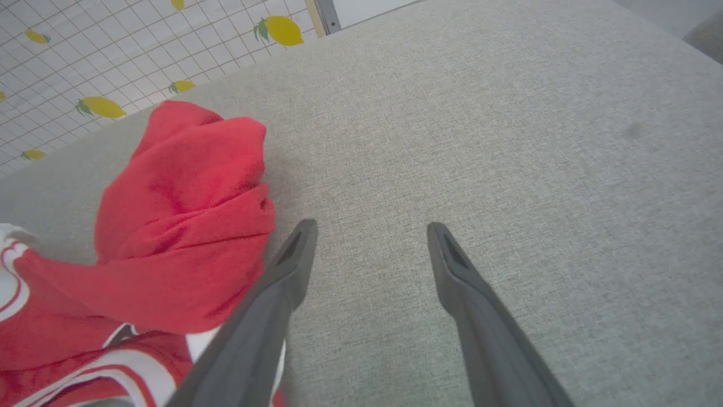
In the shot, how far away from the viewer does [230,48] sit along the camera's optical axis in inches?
29.51

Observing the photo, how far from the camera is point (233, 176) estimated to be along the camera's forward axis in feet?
0.496

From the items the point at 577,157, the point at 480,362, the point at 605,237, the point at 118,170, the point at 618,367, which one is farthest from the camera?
the point at 118,170

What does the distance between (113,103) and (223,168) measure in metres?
0.953

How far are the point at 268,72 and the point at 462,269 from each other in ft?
1.031

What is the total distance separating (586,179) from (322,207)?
0.161 meters

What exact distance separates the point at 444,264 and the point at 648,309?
0.119m

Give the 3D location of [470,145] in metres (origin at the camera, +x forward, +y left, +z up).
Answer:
(0.189, -0.073, 0.038)

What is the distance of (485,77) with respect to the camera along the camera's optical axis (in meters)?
0.221

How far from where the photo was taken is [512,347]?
0.200 feet

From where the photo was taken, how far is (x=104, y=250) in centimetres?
14.2

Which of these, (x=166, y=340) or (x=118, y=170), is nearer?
(x=166, y=340)

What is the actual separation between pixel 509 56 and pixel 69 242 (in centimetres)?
40.4

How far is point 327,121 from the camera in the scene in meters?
0.231

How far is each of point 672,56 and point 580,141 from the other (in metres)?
0.121

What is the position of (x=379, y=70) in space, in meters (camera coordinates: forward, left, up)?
(0.255, -0.015, 0.120)

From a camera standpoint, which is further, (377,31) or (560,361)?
(377,31)

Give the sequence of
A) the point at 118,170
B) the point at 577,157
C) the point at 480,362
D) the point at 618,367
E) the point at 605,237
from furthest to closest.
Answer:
the point at 118,170 > the point at 577,157 > the point at 605,237 > the point at 618,367 > the point at 480,362

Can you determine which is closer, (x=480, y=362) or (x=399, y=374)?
(x=480, y=362)

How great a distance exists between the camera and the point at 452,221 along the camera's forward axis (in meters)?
0.164

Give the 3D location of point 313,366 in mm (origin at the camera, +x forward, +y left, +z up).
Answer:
(141, 25, -84)

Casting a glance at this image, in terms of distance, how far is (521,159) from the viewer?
17.7 cm

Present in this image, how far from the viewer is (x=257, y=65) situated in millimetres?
334
